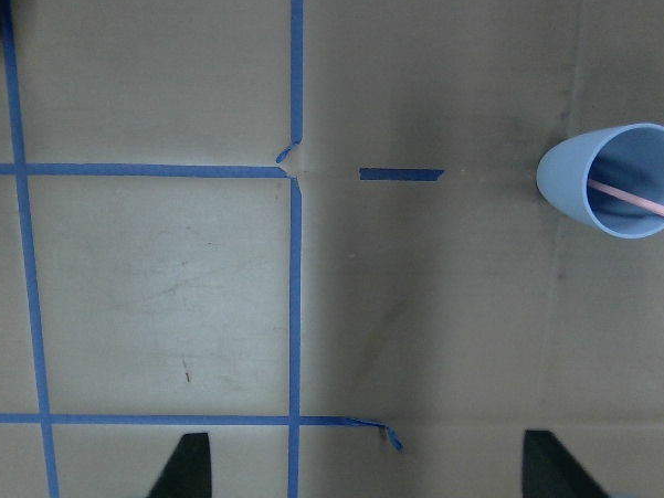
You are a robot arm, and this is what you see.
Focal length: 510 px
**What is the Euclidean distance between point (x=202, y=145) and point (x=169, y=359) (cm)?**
About 20.3 cm

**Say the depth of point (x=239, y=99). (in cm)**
About 43.5 cm

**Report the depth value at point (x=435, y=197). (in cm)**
About 45.4 cm

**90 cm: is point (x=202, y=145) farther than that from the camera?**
No

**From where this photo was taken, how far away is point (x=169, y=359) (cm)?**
About 48.2 cm

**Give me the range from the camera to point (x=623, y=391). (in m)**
About 0.496 m

